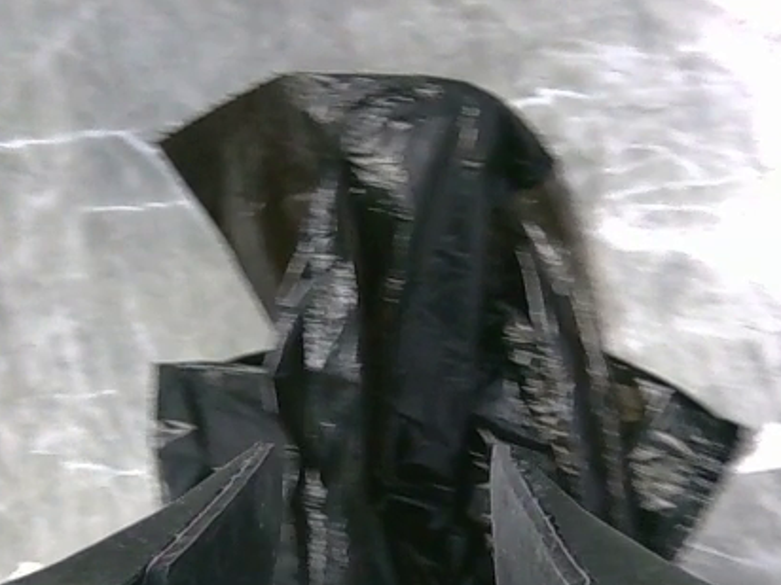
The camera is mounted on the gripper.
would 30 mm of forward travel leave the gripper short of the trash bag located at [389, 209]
Yes
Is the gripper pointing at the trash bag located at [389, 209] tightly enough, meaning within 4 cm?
Yes
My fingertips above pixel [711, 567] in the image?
Yes
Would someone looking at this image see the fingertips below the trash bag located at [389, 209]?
Yes
